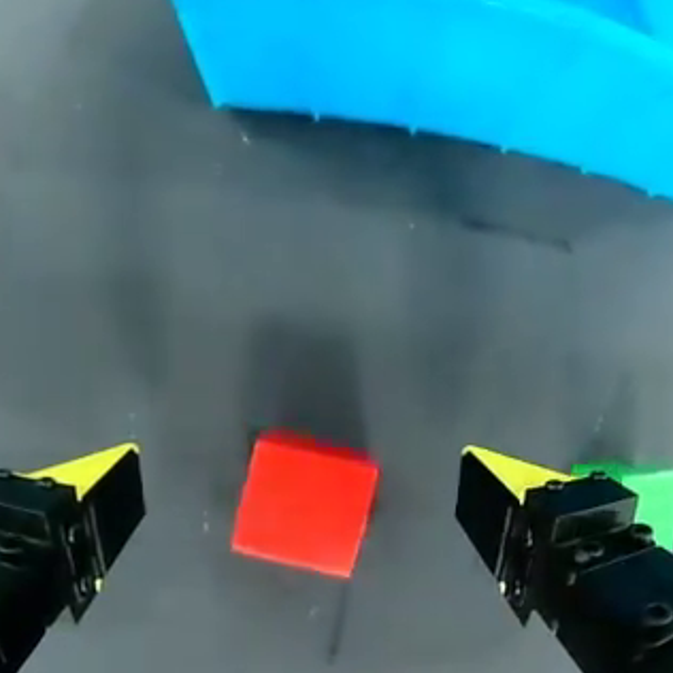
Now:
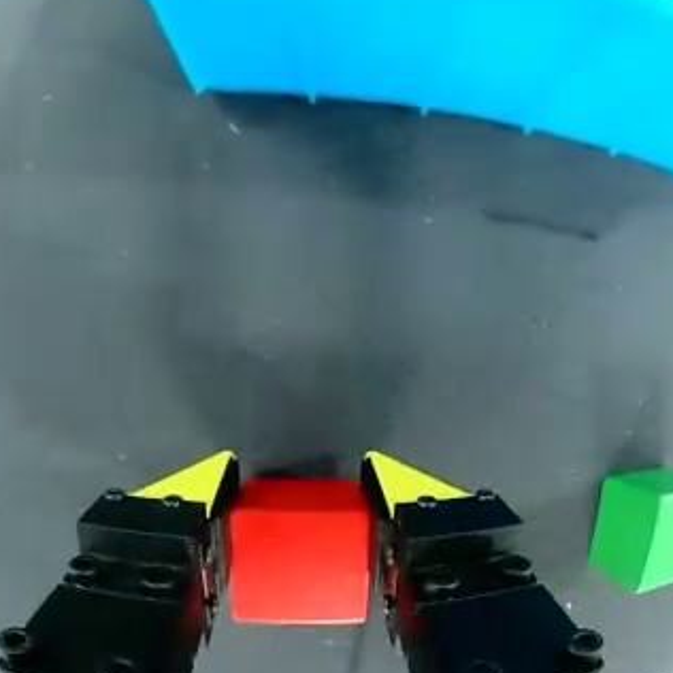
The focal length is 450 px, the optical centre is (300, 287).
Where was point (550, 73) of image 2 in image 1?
[524, 99]
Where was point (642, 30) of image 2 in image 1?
[603, 59]
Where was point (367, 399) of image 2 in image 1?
[353, 382]
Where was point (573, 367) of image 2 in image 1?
[544, 363]
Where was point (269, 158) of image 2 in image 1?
[275, 169]
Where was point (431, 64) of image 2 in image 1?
[419, 91]
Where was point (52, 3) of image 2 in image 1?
[80, 18]
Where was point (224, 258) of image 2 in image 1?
[232, 255]
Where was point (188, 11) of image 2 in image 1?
[210, 37]
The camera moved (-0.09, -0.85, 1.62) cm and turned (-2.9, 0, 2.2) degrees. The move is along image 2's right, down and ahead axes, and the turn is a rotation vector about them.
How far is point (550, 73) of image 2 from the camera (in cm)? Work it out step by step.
Match in image 1: (524, 99)
Lens distortion: too large to triangulate
Depth by eye ≈ 9.5 cm
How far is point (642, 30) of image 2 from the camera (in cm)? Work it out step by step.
Match in image 1: (603, 59)
Lens distortion: too large to triangulate
Depth by eye ≈ 6.7 cm
